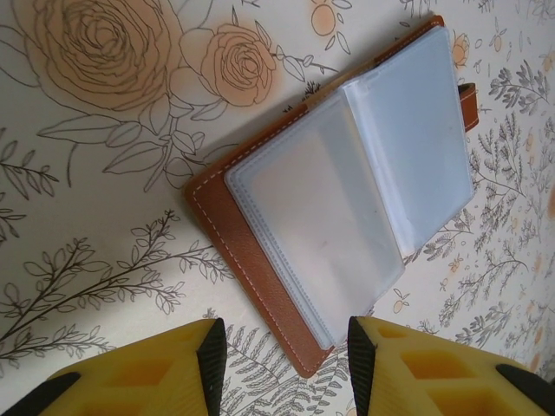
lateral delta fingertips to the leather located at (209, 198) Left: 25 mm
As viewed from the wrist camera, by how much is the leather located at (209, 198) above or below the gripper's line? Up: 27 mm
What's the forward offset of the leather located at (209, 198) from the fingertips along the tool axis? 30 mm
